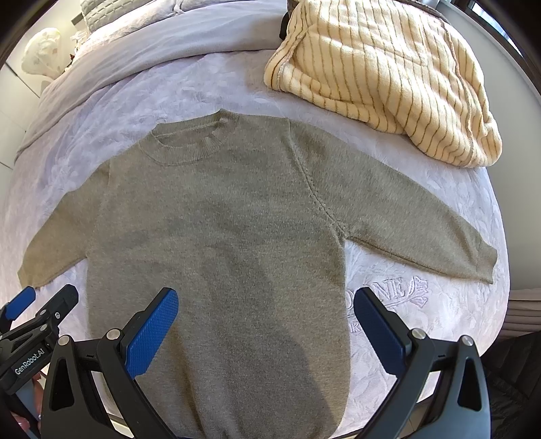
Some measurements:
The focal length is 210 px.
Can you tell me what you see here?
A plain long-sleeved top lies on a pale, rumpled bed sheet, with a striped cream fabric item near the top right and my black and blue grippers at the bottom.
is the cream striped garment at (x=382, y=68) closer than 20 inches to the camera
yes
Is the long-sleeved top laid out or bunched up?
Laid out, mostly flat.
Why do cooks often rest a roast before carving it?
Resting helps the meat hold on to more of its juices when it's cut.
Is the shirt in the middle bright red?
No, it's greyish-green.
